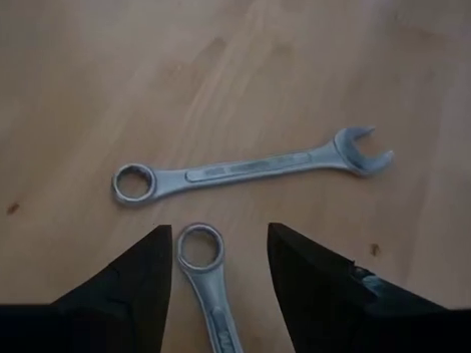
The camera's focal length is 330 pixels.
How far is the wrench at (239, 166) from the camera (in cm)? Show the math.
Actual size ≈ 12.7 cm
Endpoints: (113, 183), (359, 151)
Size in the image = √((359 − 113)² + (183 − 151)²) = 248 px
Depth = focal length × actual size / size in the image = 330 × 12.7 / 248 = 16.9 cm
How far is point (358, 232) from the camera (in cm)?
15.2
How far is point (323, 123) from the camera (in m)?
0.179
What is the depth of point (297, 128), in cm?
17.8
